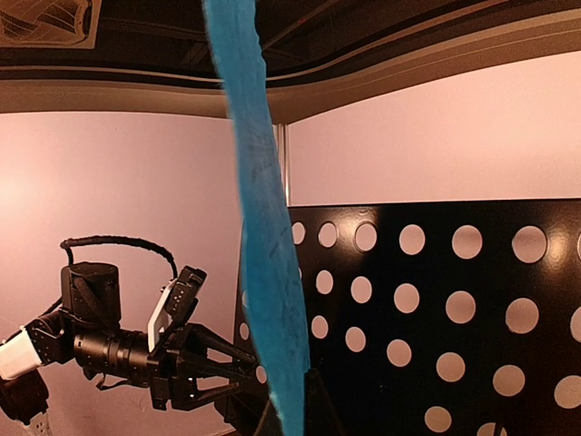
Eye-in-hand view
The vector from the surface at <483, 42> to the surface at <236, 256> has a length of 2638 millimetres.
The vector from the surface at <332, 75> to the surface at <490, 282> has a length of 3283 millimetres.
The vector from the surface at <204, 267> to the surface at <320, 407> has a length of 776 millimetres.
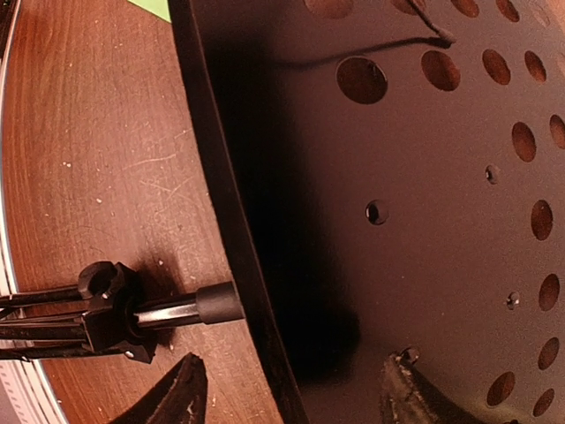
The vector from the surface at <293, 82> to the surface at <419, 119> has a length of 55 millimetres.
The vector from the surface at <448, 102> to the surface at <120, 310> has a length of 205 millimetres.
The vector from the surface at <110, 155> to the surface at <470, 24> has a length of 253 millimetres.
